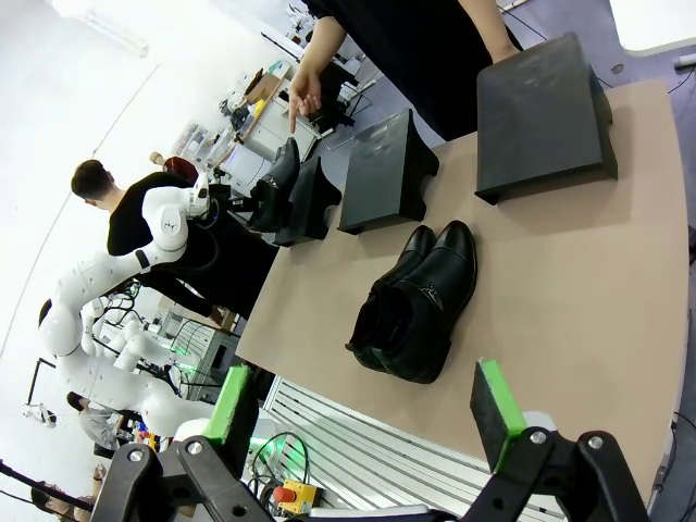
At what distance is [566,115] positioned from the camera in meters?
0.463

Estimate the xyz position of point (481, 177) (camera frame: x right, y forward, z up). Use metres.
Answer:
(0.206, 0.581, 0.142)

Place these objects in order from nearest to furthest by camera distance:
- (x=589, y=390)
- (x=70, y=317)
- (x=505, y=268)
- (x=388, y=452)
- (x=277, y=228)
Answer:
(x=589, y=390) < (x=505, y=268) < (x=388, y=452) < (x=70, y=317) < (x=277, y=228)

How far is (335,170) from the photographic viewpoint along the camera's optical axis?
3.519m

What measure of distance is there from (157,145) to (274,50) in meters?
1.974

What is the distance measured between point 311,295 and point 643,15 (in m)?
1.010

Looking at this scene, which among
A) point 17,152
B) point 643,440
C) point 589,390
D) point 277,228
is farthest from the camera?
point 17,152

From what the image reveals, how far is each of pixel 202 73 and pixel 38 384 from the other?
4.119 m

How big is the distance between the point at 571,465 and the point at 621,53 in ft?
7.314

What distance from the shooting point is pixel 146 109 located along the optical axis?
4.389 m

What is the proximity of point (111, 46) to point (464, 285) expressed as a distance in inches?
220.37

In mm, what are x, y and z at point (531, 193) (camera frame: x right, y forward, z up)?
(286, 567, 119)

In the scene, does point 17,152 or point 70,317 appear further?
point 17,152

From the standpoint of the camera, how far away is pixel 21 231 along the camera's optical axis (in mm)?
3731

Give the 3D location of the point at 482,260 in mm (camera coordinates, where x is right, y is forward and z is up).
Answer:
(211, 600, 13)

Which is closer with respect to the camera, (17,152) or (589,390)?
(589,390)

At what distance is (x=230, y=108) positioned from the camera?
13.667 feet

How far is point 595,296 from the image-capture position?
41.6 cm

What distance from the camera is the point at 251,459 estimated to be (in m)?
0.999

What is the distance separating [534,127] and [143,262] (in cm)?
94.8

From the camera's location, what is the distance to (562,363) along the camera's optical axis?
0.414m

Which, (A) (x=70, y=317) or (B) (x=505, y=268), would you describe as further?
(A) (x=70, y=317)

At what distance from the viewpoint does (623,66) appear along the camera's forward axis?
142.0 centimetres
